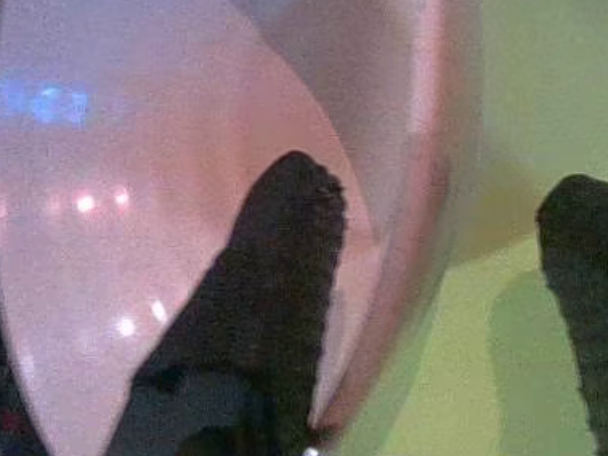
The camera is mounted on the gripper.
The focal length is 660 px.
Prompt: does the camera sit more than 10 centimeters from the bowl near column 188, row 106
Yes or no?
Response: yes

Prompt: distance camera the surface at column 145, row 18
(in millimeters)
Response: roughly 175 millimeters

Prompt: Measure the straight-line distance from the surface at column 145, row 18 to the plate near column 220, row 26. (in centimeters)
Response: roughly 2 centimeters

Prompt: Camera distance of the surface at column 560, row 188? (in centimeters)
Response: roughly 10 centimeters

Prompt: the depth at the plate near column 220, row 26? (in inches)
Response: roughly 7 inches

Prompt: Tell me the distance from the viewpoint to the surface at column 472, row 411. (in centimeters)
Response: roughly 13 centimeters

